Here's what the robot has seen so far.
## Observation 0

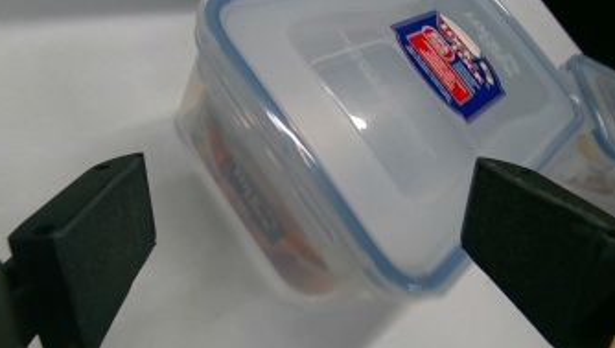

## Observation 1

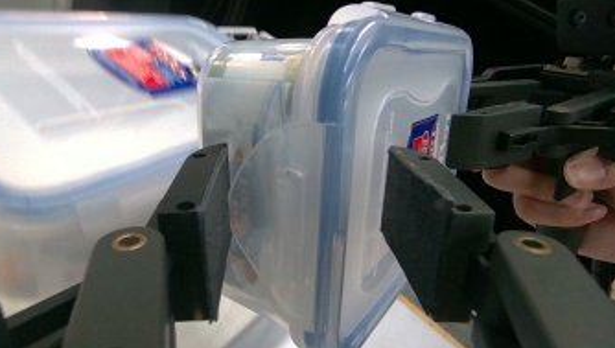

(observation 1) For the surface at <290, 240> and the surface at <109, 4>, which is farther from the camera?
The surface at <109, 4> is further away.
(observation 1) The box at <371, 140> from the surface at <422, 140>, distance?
Around 5.3 centimetres, point to point.
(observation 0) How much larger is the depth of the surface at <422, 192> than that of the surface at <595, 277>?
It's 6.5 centimetres deeper.
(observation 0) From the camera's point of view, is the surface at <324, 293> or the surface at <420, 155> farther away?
The surface at <324, 293> is further away.
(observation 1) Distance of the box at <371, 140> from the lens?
Maybe 12.3 centimetres.
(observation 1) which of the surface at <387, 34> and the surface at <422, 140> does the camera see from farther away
The surface at <422, 140> is deeper.
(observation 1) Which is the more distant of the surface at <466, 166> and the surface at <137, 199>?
I'd go with the surface at <466, 166>.
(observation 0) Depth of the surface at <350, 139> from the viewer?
13.3 centimetres from the camera.
